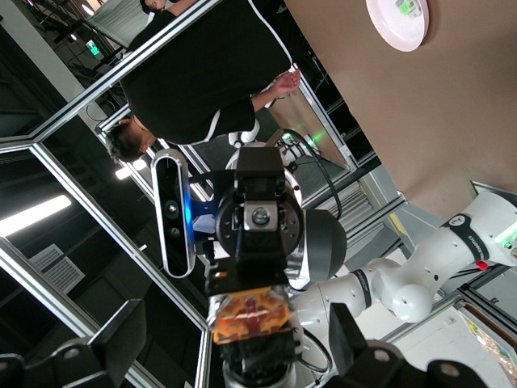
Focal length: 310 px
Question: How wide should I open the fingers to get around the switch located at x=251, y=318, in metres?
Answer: 0.028 metres

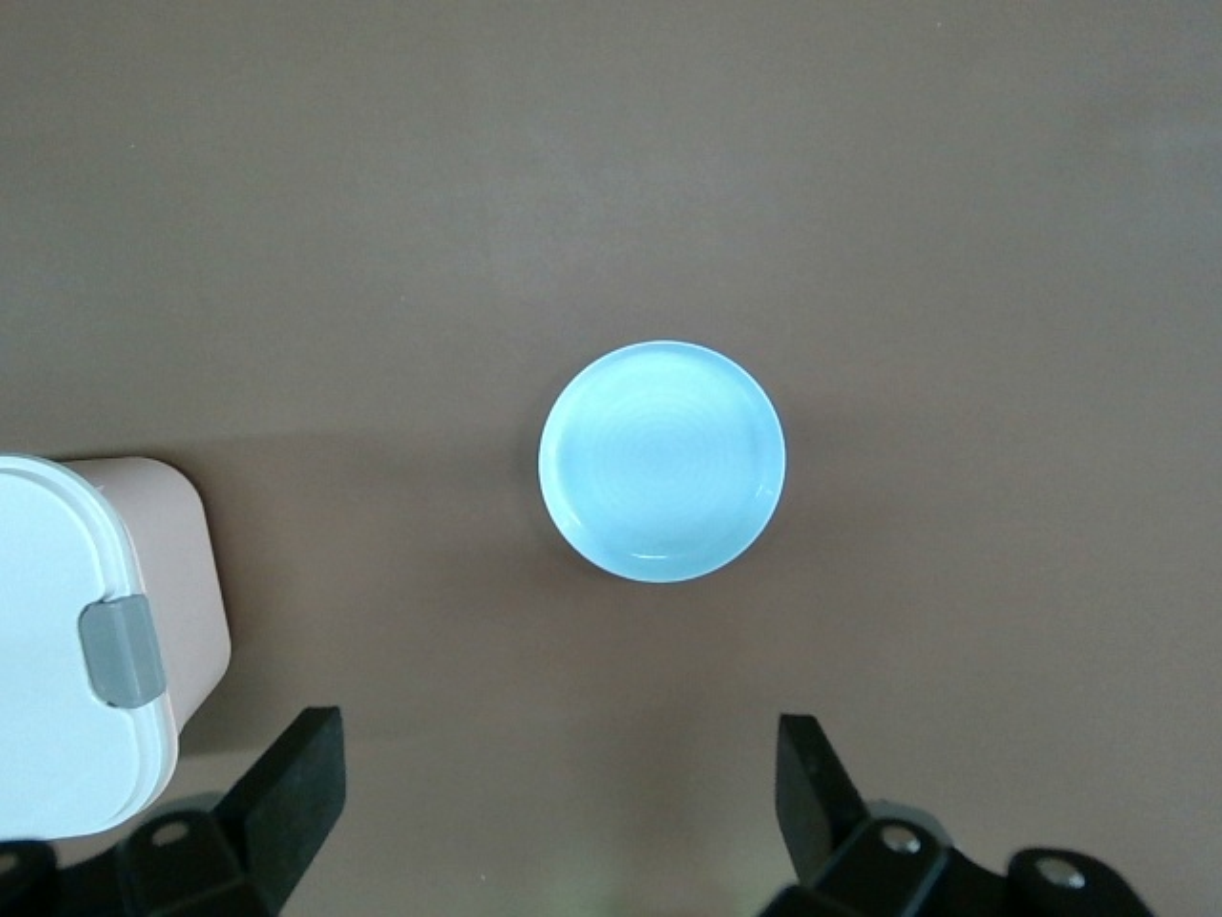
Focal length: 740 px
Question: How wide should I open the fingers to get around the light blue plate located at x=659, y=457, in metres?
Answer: 0.184 metres

